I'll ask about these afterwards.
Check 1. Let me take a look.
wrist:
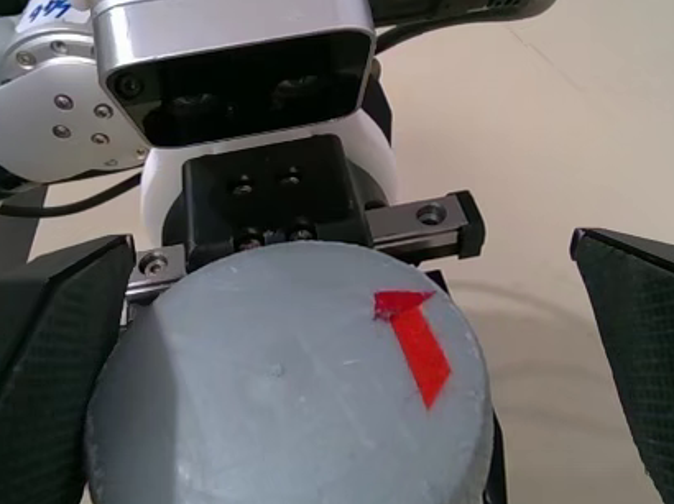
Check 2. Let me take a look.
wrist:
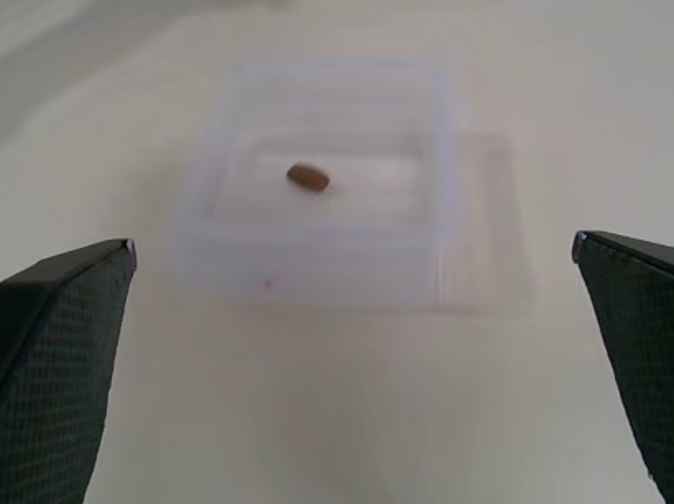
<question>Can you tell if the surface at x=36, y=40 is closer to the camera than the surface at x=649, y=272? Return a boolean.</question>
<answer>false</answer>
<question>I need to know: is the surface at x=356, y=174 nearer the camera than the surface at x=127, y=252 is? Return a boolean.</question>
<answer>false</answer>
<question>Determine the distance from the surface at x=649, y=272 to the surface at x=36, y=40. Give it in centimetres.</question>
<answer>36.3</answer>
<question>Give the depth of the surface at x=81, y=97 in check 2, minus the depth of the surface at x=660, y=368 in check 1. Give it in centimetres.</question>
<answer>23.0</answer>
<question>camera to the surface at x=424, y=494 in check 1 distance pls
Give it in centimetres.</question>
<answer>6.7</answer>
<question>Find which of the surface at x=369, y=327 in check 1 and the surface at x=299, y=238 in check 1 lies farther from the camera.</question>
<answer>surface at x=299, y=238 in check 1</answer>
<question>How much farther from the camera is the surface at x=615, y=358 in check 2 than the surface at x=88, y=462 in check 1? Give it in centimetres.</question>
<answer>2.2</answer>
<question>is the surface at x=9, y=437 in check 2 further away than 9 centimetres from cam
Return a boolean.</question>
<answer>false</answer>
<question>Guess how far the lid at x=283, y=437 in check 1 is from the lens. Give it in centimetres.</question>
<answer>7.2</answer>
